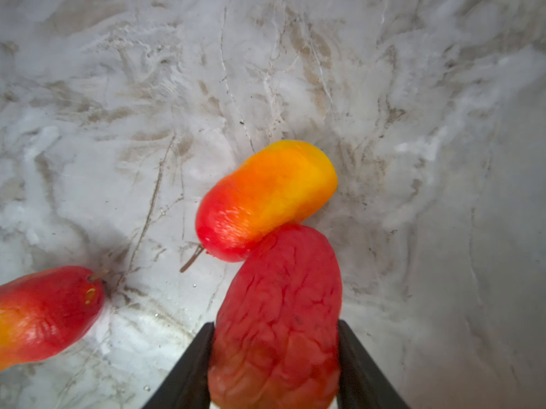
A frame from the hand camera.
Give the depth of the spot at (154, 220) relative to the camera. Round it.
16 cm
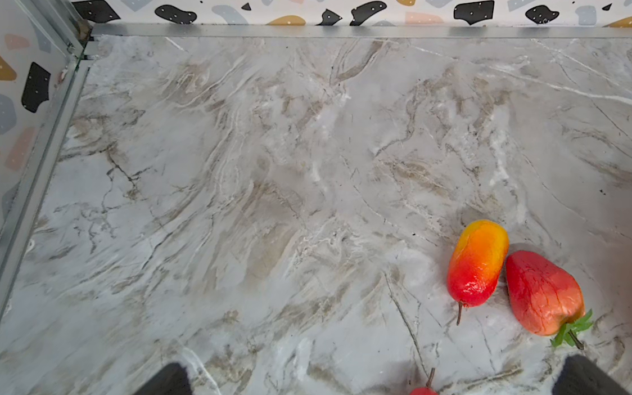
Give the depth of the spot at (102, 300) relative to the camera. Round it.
37 cm
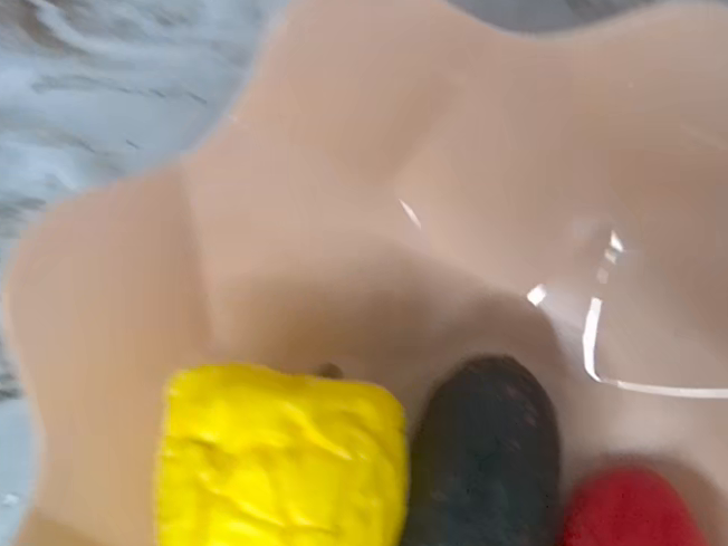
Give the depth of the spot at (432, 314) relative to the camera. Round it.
23 cm
